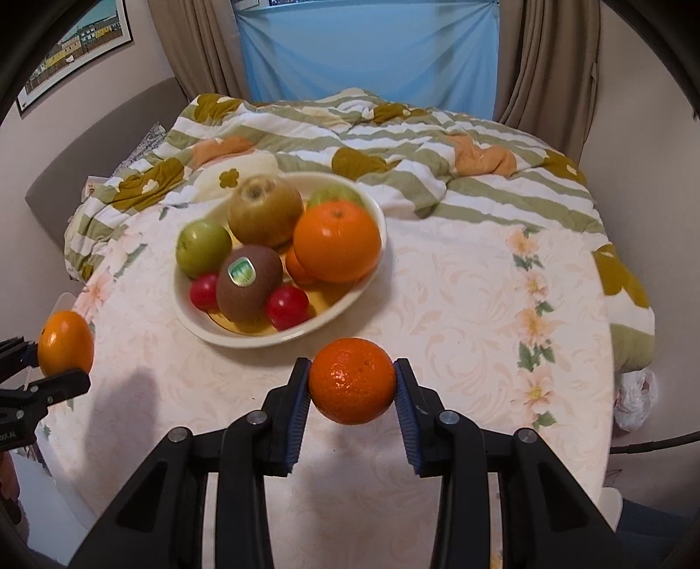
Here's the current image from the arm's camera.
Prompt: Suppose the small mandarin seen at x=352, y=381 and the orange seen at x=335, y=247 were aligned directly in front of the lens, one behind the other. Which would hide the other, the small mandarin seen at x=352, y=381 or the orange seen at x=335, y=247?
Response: the small mandarin

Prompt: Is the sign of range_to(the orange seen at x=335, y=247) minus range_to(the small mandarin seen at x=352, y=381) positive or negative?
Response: positive

